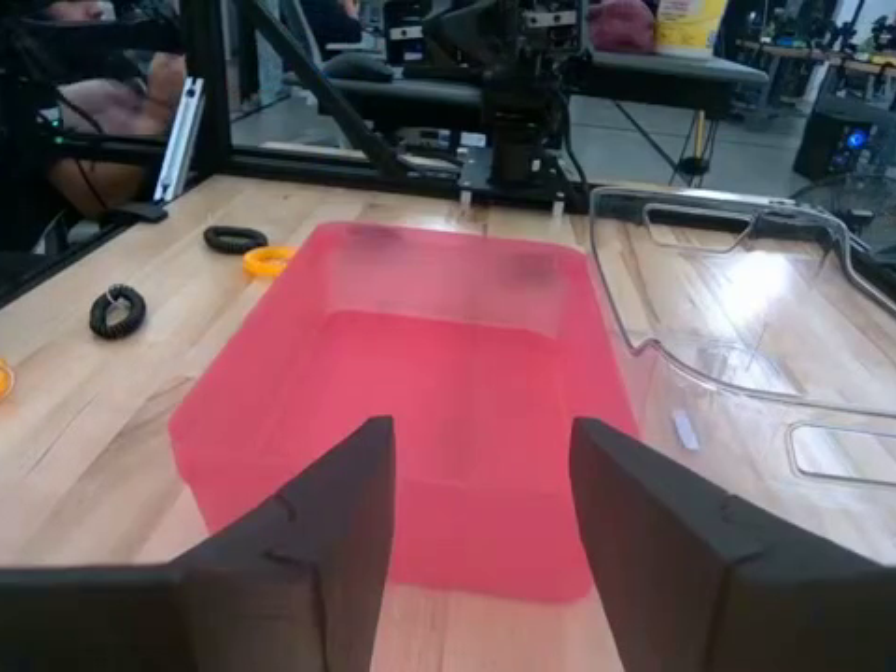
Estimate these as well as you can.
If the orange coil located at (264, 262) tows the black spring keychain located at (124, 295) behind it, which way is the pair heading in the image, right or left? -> right
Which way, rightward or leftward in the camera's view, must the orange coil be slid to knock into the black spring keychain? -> leftward
